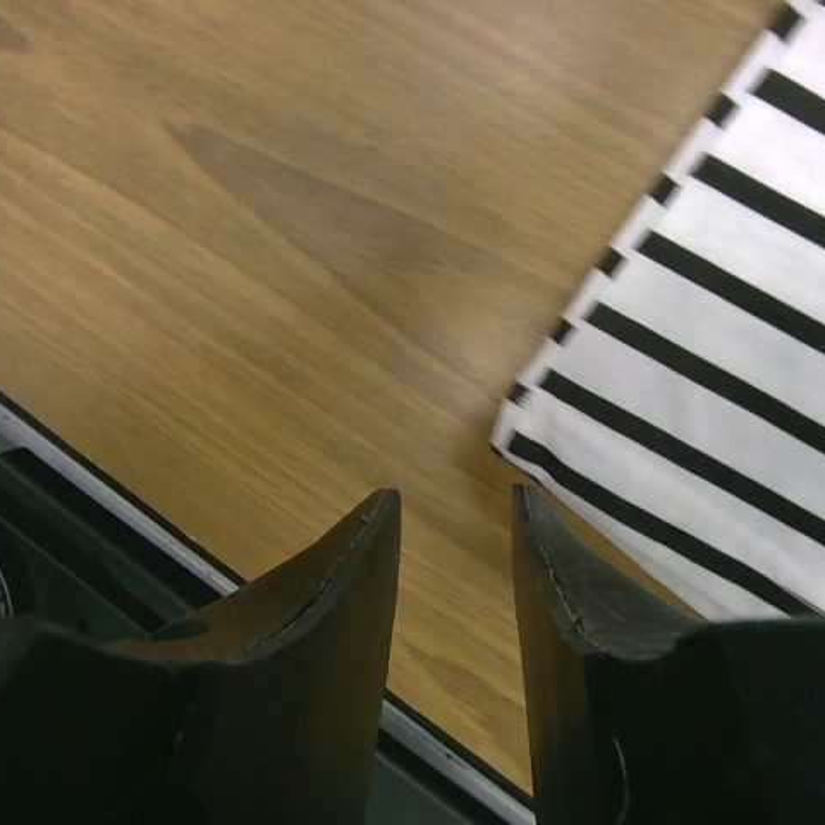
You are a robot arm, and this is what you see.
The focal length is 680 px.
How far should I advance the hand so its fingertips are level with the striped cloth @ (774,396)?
Estimated 0.8 inches.

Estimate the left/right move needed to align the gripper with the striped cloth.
Close to 2.9 inches to the right.

